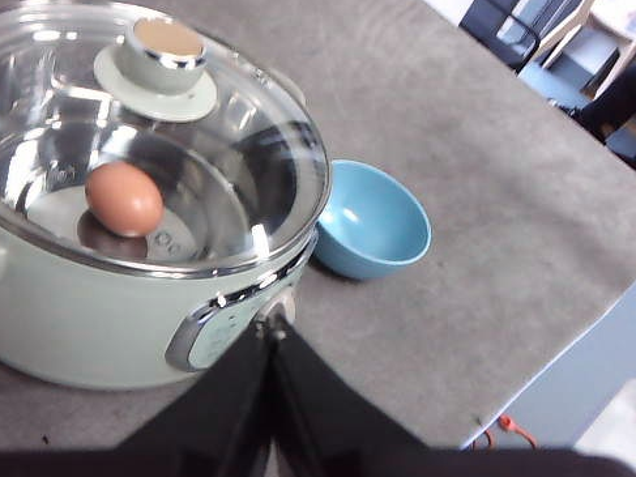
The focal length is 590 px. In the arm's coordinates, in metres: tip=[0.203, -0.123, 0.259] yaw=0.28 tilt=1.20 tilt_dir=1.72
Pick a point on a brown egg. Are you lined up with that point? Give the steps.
Brown egg: at (126, 199)
Spot straight below the gripper: below the picture
Gap right in the picture: about -0.042 m
Gap up in the picture: about 0.207 m
Picture right, in the arm's axes = (cos(yaw), sin(yaw)) = (cos(0.28), sin(0.28)) = (0.961, 0.276)
Picture up, in the arm's axes = (-sin(yaw), cos(yaw)) = (-0.276, 0.961)
Move = gap right * picture right + gap up * picture up = -0.042 * (0.961, 0.276) + 0.207 * (-0.276, 0.961) = (-0.097, 0.187) m
Goal = tip + move = (0.203, -0.123) + (-0.097, 0.187) = (0.106, 0.064) m
Length of the move = sqrt((-0.097)^2 + 0.187^2) = 0.211 m
Lined up (within 0.02 m)? 0.211 >= 0.02, so no
